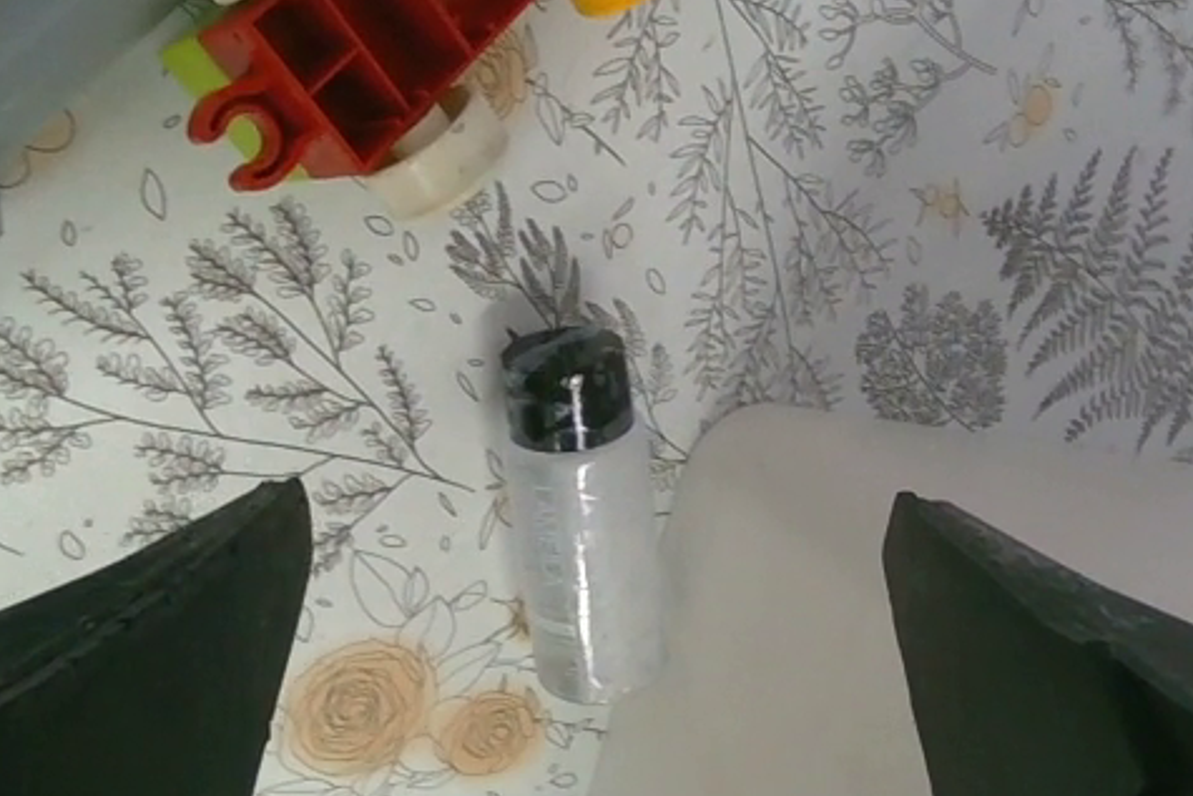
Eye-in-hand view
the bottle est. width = 34 millimeters
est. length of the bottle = 94 millimeters
